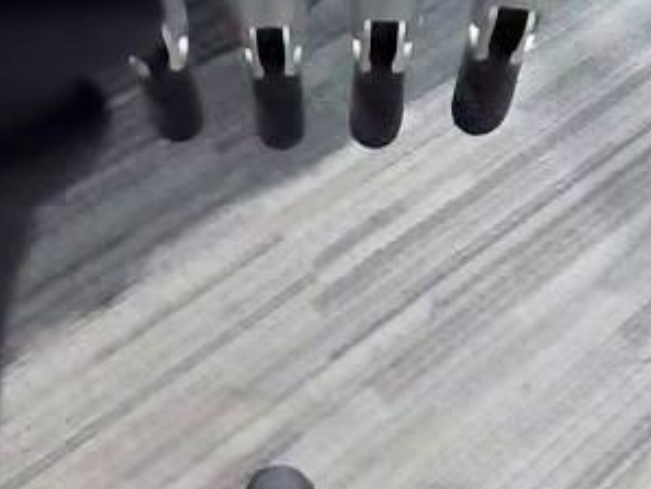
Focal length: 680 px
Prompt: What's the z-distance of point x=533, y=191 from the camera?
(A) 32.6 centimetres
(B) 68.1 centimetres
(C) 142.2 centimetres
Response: B

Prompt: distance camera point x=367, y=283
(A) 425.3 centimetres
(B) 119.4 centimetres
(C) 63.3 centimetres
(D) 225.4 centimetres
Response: C

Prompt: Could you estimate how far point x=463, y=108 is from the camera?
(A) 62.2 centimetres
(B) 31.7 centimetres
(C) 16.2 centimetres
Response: C

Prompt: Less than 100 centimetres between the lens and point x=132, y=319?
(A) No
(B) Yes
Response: B

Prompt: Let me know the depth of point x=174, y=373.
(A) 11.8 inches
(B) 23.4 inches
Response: B

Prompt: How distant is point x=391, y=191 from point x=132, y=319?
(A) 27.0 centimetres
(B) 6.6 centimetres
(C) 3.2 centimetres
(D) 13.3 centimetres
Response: A

